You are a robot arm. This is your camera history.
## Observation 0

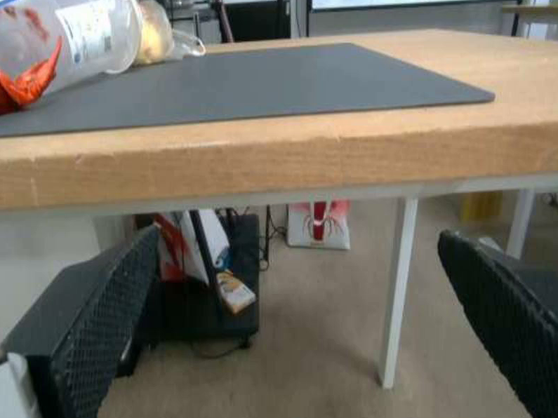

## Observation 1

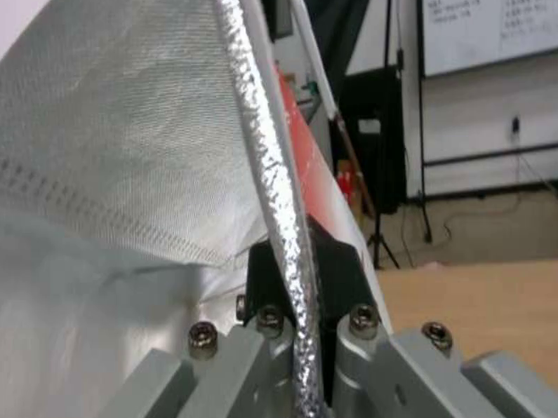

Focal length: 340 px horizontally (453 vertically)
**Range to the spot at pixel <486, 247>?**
It's about 209.8 centimeters away.

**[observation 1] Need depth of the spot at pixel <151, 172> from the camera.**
I'd say 16.9 centimeters.

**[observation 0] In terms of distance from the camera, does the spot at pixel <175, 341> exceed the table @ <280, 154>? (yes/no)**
yes

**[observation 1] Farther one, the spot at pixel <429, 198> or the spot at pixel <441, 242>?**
The spot at pixel <429, 198> lies farther out.

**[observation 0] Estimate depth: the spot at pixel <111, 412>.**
It's roughly 93.6 centimeters from the lens.

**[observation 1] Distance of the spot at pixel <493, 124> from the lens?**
Estimated at 245.4 centimeters.

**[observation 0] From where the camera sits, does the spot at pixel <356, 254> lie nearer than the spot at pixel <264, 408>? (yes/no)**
no

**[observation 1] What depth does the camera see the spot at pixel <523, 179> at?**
Depth: 248.3 centimeters.

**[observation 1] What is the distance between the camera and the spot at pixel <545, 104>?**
Somewhere near 235.0 centimeters.

